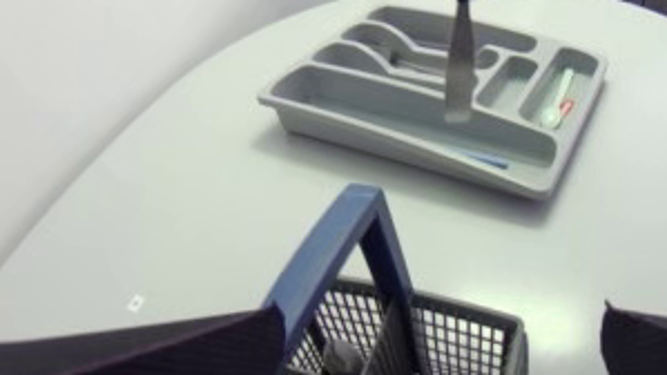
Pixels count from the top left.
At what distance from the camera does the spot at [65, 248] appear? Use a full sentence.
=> The spot at [65, 248] is at a depth of 565 millimeters.
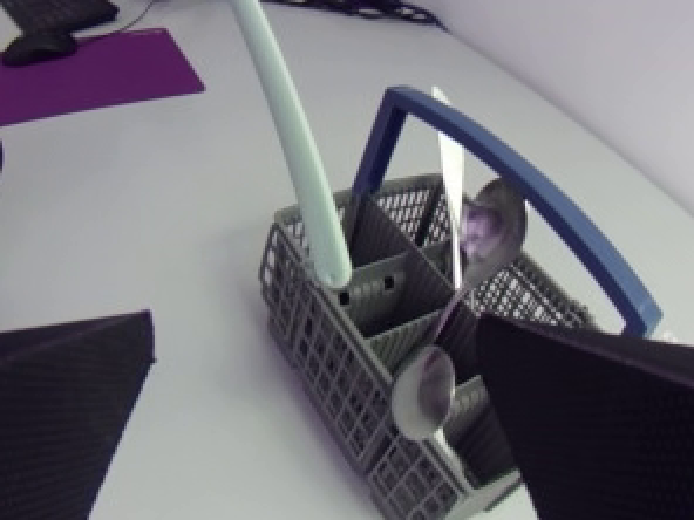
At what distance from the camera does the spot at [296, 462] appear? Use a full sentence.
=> The spot at [296, 462] is at a depth of 351 millimeters.
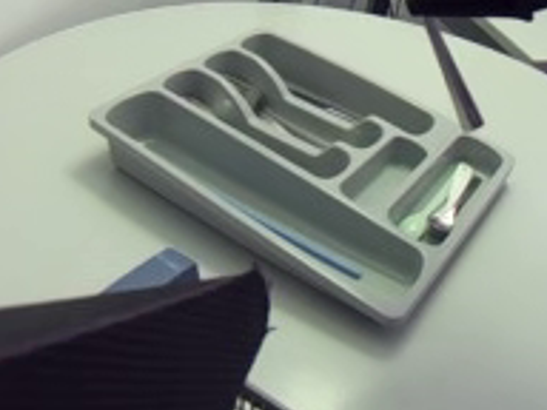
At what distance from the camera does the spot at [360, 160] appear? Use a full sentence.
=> The spot at [360, 160] is at a depth of 621 millimeters.
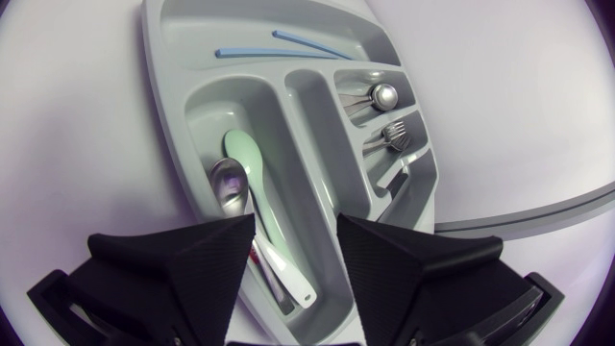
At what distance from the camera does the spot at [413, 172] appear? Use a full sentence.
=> The spot at [413, 172] is at a depth of 351 millimeters.
